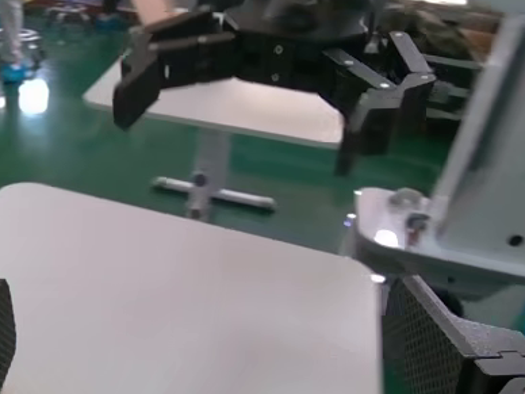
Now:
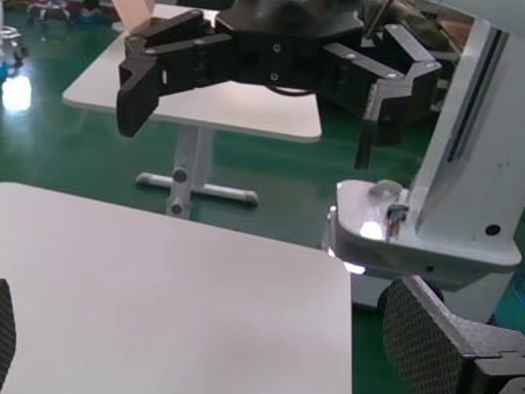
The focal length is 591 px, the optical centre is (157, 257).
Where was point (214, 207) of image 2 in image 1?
[232, 213]
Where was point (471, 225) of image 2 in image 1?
[493, 235]
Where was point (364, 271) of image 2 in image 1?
[385, 279]
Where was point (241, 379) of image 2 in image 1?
[265, 387]
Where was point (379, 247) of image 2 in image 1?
[398, 255]
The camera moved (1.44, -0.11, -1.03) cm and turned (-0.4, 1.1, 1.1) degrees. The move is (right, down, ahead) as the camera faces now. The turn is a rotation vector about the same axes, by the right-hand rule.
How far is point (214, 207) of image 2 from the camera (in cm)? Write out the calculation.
Match in image 1: (232, 213)
Lens distortion: small
Corrected for the turn = (232, 213) rotated by (0.4, -1.1, -1.1) degrees = (220, 208)
Parallax in x = 220 - 214 = 6 px, too small to triangulate
Estimated depth ≈ 263.9 cm
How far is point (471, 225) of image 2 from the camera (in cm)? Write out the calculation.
Match in image 1: (493, 235)
Lens distortion: small
Corrected for the turn = (493, 235) rotated by (0.4, -1.1, -1.1) degrees = (478, 225)
Parallax in x = 478 - 471 = 7 px, too small to triangulate
Estimated depth ≈ 169.0 cm
